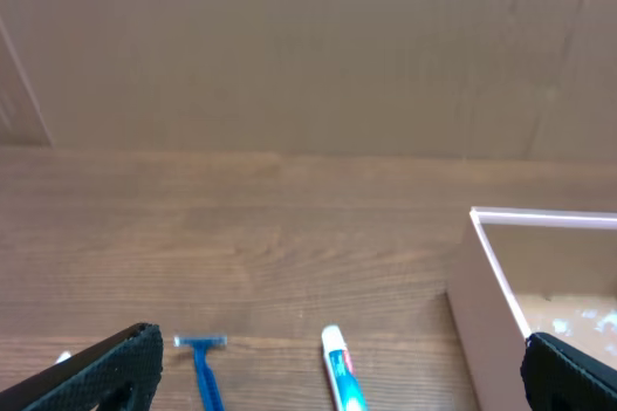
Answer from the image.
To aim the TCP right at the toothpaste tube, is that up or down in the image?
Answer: down
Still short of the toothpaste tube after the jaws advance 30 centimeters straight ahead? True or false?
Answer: false
